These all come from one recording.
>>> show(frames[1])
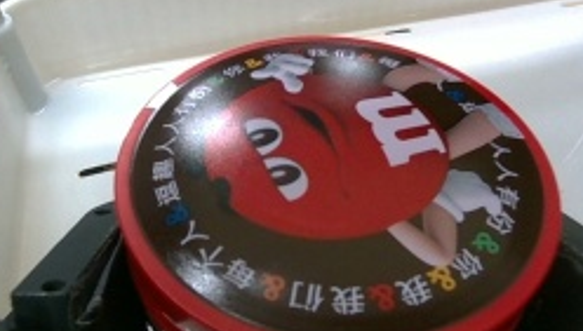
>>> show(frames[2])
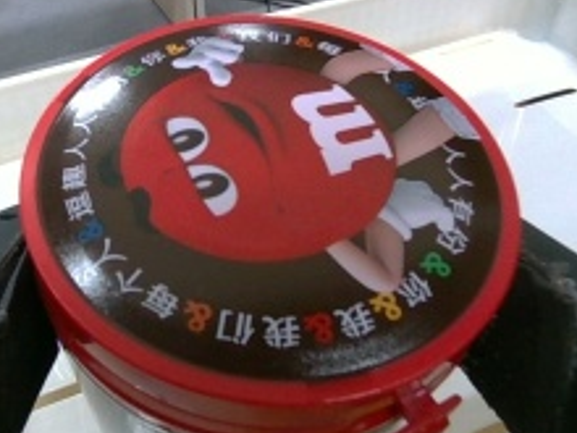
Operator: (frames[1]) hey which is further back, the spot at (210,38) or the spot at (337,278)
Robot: the spot at (210,38)
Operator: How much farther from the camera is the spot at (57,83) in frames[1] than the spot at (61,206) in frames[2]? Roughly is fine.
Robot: 142 mm
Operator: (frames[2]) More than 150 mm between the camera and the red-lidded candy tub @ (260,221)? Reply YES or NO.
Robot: NO
